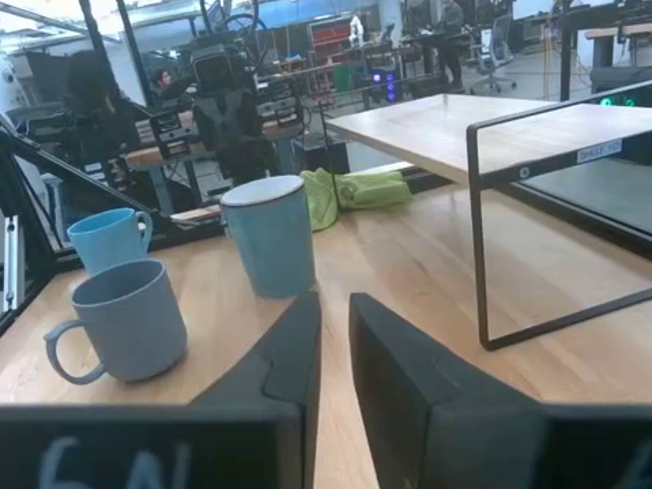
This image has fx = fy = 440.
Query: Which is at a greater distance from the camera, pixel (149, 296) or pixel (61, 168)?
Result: Pixel (61, 168)
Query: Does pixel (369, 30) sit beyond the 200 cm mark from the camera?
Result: Yes
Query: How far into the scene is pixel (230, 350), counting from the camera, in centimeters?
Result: 41.9 cm
